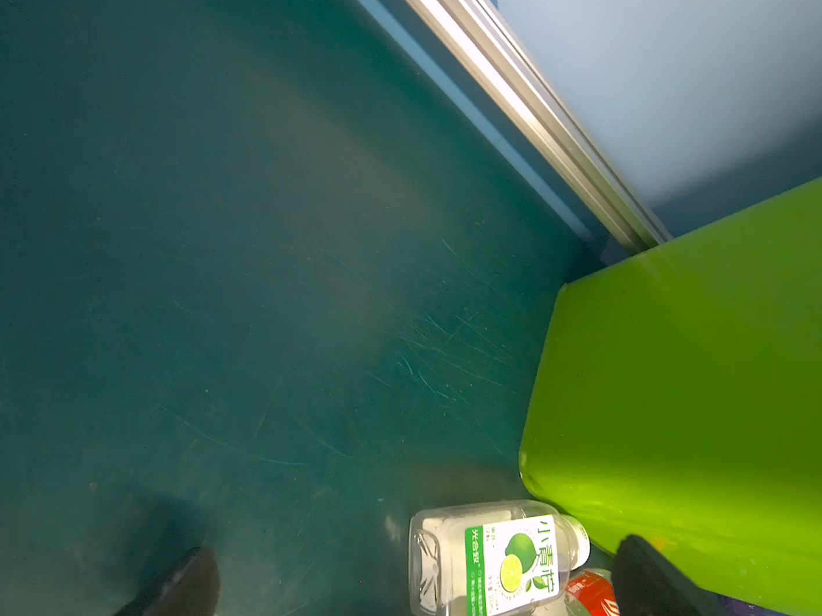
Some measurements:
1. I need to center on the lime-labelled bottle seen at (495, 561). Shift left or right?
Right.
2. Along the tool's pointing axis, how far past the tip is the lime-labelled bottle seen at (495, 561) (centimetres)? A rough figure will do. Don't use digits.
Eleven centimetres.
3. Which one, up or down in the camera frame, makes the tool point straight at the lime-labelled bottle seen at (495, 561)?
Down.
